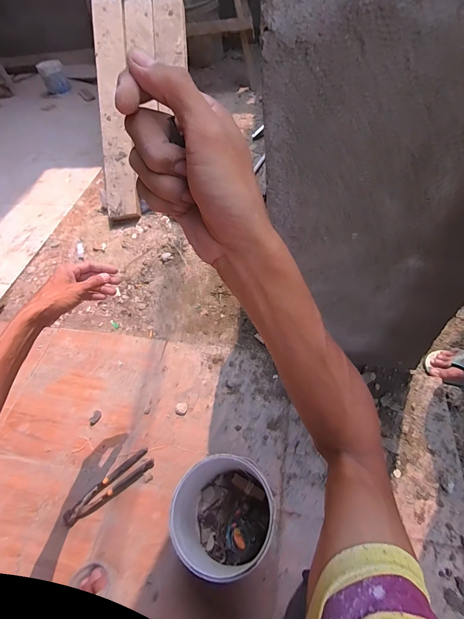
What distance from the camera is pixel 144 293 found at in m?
1.092

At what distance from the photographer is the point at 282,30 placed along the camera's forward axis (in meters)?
0.328

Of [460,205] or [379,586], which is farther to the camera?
[460,205]

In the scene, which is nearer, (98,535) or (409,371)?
(98,535)

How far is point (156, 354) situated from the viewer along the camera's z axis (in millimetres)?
972

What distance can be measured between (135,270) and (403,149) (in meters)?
0.959

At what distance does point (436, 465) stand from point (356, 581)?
653 millimetres

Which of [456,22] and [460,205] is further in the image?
[460,205]

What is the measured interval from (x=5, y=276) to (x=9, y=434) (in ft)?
2.141

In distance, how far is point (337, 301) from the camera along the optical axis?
669mm

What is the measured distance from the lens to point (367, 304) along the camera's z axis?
2.199ft

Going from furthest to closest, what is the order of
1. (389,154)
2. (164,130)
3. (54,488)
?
1. (54,488)
2. (389,154)
3. (164,130)

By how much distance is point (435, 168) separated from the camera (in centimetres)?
41.6

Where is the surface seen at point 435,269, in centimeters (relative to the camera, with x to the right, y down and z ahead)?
(36.7, -7.3, 55.5)

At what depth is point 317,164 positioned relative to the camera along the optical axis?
439 mm

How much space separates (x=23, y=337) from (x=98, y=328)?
605 millimetres

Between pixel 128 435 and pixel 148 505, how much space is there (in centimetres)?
17.9

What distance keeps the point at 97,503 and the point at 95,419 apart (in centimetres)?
20.8

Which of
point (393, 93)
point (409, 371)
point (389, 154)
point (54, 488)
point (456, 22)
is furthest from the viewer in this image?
point (409, 371)

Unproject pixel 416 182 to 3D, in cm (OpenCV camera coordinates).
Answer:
(26.2, -18.0, 43.6)

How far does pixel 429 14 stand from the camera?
0.302 m

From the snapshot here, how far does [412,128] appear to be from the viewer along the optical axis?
38.2 centimetres

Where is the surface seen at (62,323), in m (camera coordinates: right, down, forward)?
(-0.591, 0.050, 1.069)
